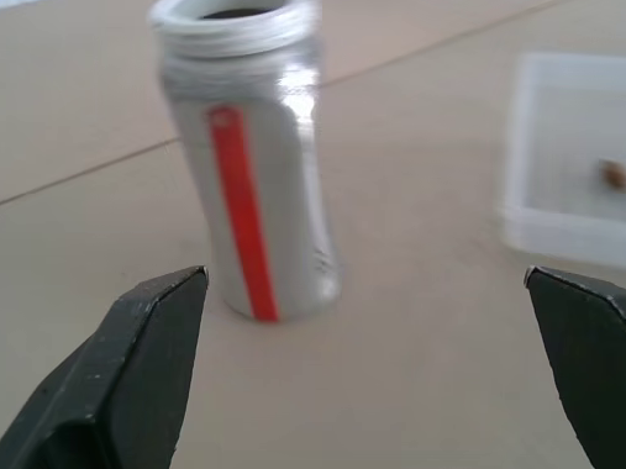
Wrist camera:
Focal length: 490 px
Say whether the spot at (248, 194) sits closer to the lens than the spot at (121, 300) does. (Y/N) Answer: N
Say whether the spot at (164, 342) sits closer to the lens than the spot at (226, 253) does. (Y/N) Answer: Y
Say whether the spot at (251, 136) sits closer to the lens than the spot at (559, 299) does. (Y/N) Answer: N
Say the depth of the spot at (371, 75). Don't use digits. Answer: Thirty-four centimetres
Can you estimate how far the spot at (226, 253) is from the spot at (248, 194)? Don't use digits. Answer: Three centimetres
